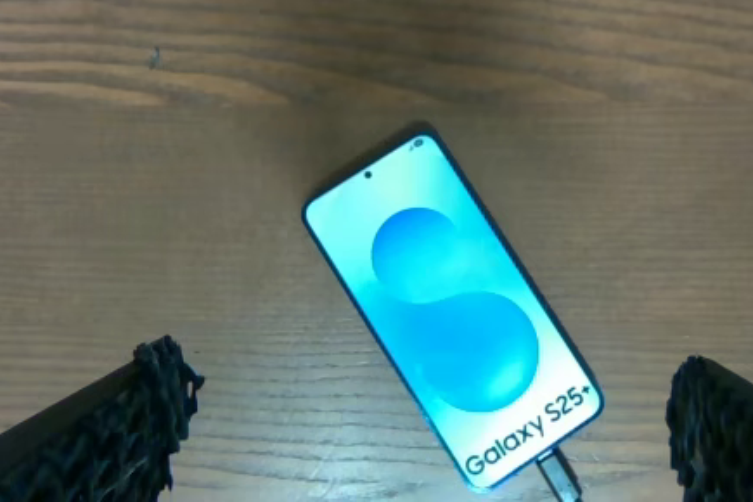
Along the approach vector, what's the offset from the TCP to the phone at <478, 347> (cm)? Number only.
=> 13.0
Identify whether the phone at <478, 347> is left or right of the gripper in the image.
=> right
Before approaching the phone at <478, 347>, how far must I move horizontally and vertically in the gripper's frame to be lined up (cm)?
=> right: 2.3; down: 10.6
